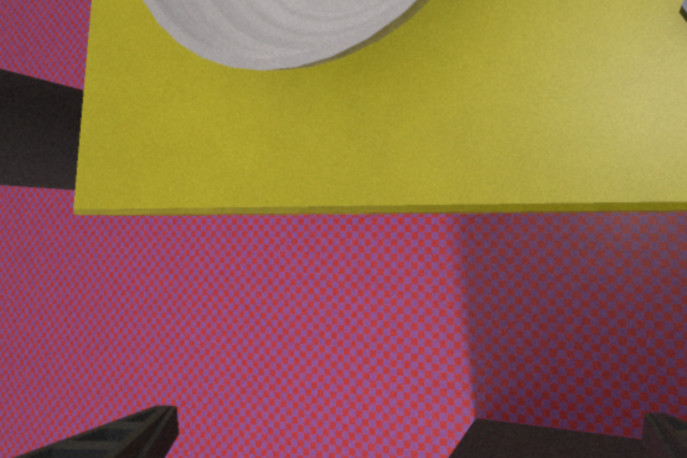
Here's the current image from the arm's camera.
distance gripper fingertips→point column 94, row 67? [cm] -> 17.4 cm from the fingertips.
